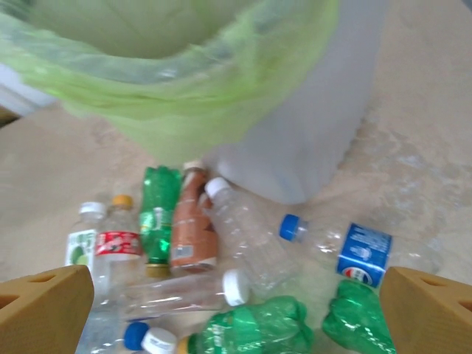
If the blue-capped bottle at (x=359, y=252)'s image x-coordinate (increasing rightward) were mistakenly reported using the white cap at (x=234, y=280)'s, would the value be too small or too large? Too small.
Which side of the white cap at (x=234, y=280) needs a block so the blue-capped bottle at (x=359, y=252) can't slide sideways into it, right or left, from the camera's view? Right.
To get the green bag at (x=119, y=59) more centred, should the arm rotate the camera a bit right? No.
